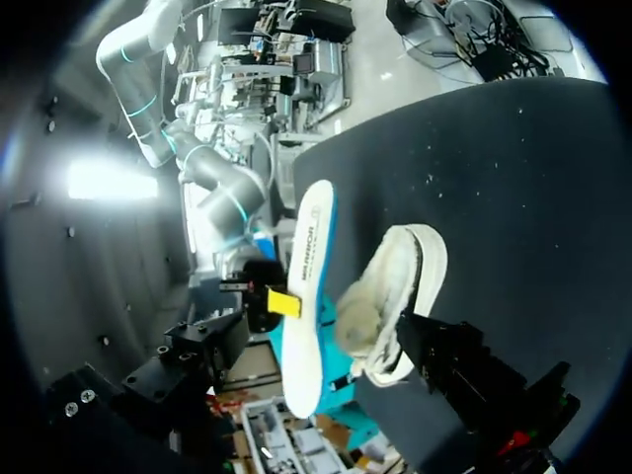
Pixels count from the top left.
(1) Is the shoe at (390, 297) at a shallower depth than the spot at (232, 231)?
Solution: Yep.
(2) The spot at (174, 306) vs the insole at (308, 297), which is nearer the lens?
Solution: The insole at (308, 297).
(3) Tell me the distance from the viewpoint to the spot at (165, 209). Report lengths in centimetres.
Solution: 363.7 centimetres.
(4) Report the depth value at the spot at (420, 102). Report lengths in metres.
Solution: 0.197 metres.
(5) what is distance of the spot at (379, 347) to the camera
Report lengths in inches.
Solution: 7.4 inches.
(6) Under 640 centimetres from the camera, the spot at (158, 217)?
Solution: Yep.
